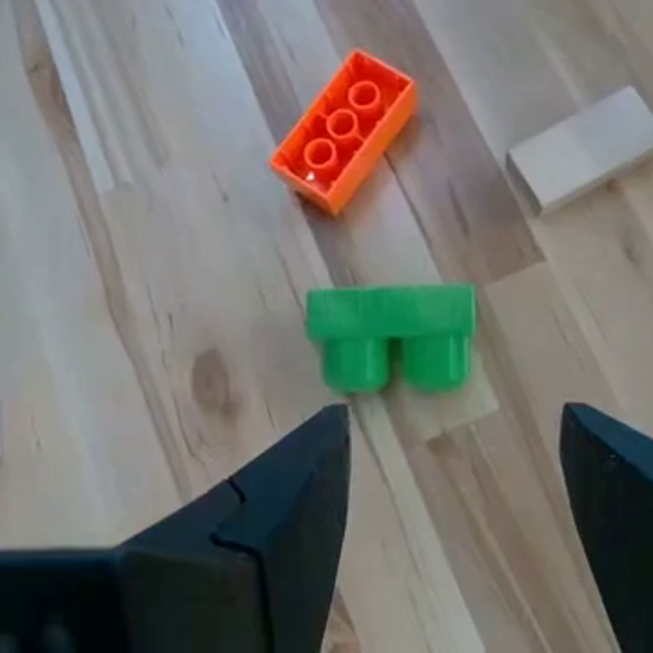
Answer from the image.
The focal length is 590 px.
Would the left arm have the shorter reach to the tan block near column 586, row 147, if arms stood at the photo's left and right edges?
(a) no
(b) yes
Answer: (a)
With y measured upward from the image's bottom edge, which of the red-orange block near column 343, row 129 or the green block near column 392, row 336 comes first when sorting by y ascending?
(a) the red-orange block
(b) the green block
Answer: (b)
If the gripper were directly over the green block near column 392, row 336 but should be over the tan block near column 586, row 147, which way should it shift to correct the error, right or left?
(a) left
(b) right
Answer: (b)
